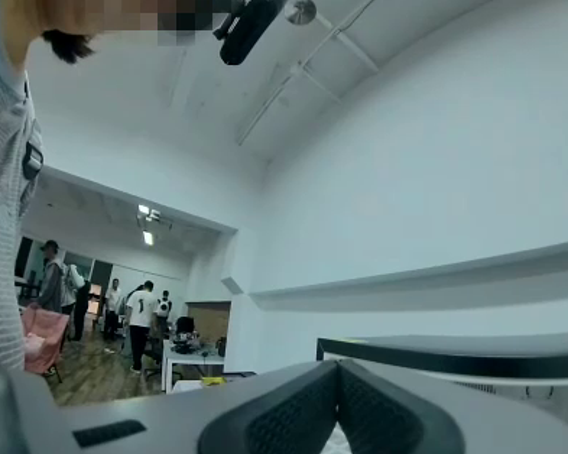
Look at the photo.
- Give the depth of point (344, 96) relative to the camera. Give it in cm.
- approx. 173.7 centimetres
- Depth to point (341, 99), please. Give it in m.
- approx. 1.763 metres
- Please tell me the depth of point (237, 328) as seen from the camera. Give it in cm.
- approx. 205.7 centimetres
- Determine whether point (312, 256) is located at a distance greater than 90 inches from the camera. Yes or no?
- no
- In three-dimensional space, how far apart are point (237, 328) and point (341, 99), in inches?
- approx. 93.0 inches
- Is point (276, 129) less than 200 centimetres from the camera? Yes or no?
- no
